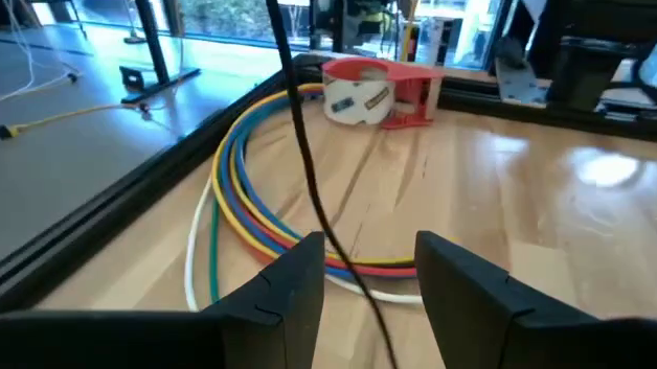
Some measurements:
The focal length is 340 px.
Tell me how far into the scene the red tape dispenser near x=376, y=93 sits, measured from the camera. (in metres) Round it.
Around 0.36 m.
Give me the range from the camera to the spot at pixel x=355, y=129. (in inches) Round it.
About 15 in.
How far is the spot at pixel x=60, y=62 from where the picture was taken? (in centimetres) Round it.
The camera is 289 cm from the spot at pixel x=60, y=62.
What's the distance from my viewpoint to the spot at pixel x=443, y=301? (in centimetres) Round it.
8 cm.
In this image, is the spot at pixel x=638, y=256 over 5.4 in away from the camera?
yep
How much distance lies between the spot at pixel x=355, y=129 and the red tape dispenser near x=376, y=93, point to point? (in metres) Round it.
Best guess: 0.05 m.
